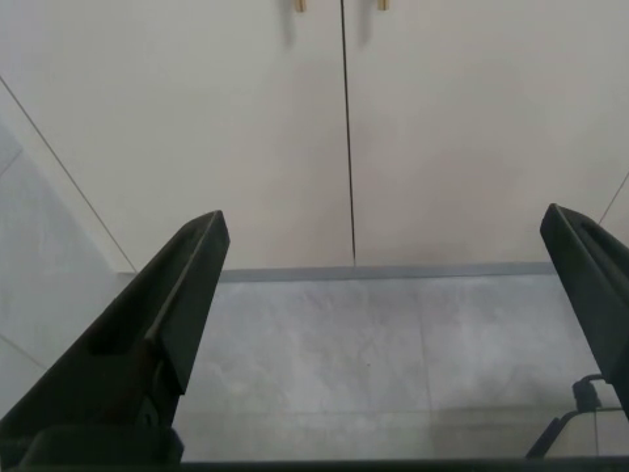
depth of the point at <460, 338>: 74.3 cm
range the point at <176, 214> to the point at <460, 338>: 52.4 cm
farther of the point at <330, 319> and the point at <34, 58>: The point at <330, 319>
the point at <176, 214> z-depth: 65.8 cm
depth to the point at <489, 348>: 72.6 cm
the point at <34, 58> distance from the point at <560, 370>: 85.5 cm
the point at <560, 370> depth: 68.1 cm
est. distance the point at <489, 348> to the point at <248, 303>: 45.5 cm
